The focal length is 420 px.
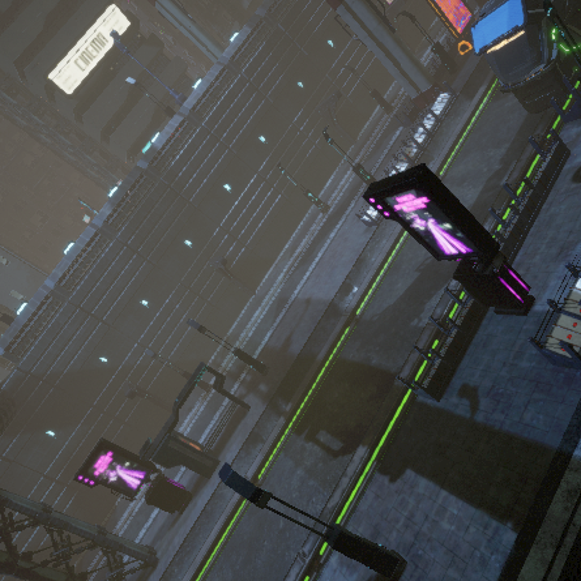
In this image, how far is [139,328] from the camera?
112 feet

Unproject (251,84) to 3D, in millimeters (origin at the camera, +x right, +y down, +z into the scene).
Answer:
(-3459, -18153, 38079)

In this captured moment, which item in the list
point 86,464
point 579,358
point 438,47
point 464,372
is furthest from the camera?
point 438,47

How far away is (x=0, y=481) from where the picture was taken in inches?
1187

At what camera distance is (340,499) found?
14754 millimetres

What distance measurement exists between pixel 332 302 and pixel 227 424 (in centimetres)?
988

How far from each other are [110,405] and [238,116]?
26582 mm

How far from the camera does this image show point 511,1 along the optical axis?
1745 cm

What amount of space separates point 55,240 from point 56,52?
30478 mm

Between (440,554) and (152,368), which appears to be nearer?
(440,554)

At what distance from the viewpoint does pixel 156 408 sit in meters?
34.6

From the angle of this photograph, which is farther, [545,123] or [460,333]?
[545,123]

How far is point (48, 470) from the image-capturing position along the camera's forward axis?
31.2 metres

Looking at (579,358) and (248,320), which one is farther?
(248,320)

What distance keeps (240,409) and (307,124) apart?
2753 cm

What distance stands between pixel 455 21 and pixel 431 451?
1628 inches

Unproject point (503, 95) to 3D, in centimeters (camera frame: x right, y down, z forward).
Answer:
(1273, -1154, 2561)

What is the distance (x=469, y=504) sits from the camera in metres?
10.6

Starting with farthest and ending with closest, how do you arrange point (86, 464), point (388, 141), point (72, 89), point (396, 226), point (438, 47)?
1. point (72, 89)
2. point (388, 141)
3. point (438, 47)
4. point (396, 226)
5. point (86, 464)

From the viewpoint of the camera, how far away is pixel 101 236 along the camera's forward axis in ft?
110

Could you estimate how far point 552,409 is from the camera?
34.4ft

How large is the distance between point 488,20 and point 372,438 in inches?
714

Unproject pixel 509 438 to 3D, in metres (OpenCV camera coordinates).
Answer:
(5.83, 3.95, 10.89)
